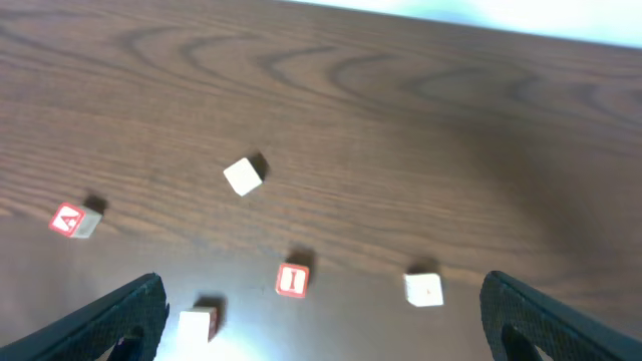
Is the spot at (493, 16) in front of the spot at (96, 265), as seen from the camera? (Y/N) N
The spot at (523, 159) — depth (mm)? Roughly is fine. about 407 millimetres
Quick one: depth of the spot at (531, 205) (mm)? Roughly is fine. about 395 millimetres
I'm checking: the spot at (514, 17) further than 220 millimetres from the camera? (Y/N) Y
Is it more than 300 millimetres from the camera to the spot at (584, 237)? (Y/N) Y
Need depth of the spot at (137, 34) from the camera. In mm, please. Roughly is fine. about 437 millimetres
